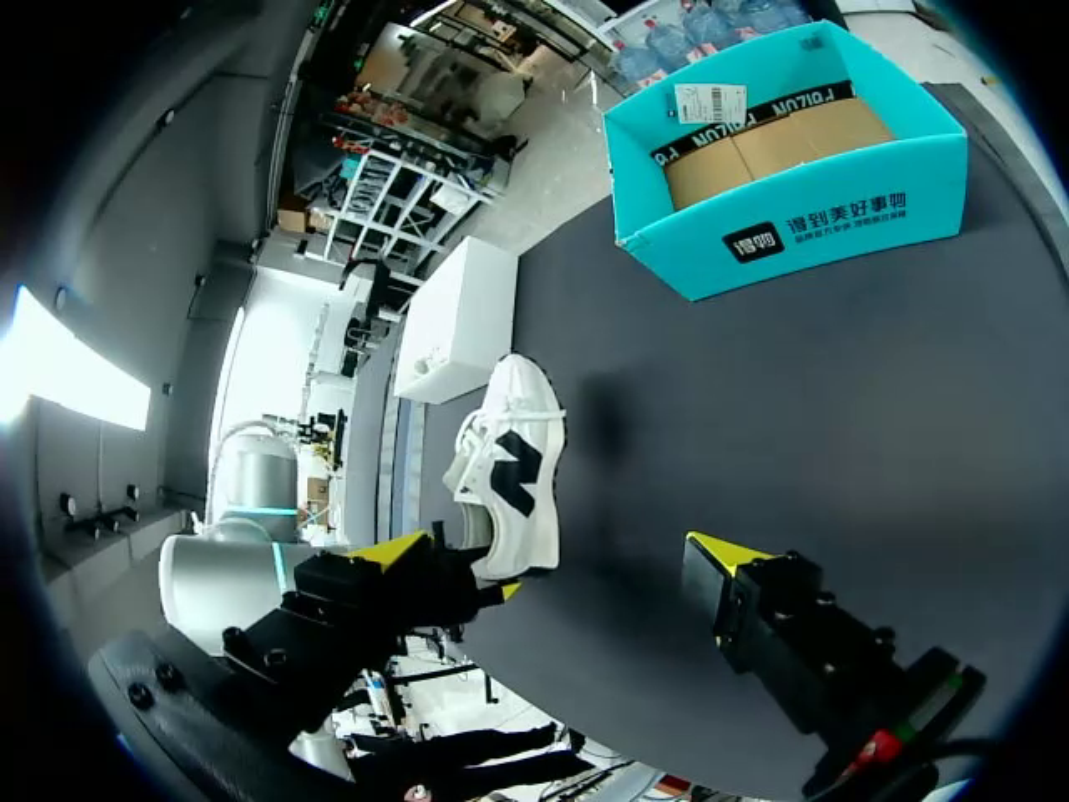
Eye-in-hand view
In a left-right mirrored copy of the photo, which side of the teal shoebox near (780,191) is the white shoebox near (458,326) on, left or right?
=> right
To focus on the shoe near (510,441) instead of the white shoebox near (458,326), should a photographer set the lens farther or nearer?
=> nearer
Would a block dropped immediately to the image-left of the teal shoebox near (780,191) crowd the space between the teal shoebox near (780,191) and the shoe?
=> yes
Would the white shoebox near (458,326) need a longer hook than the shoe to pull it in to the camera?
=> yes
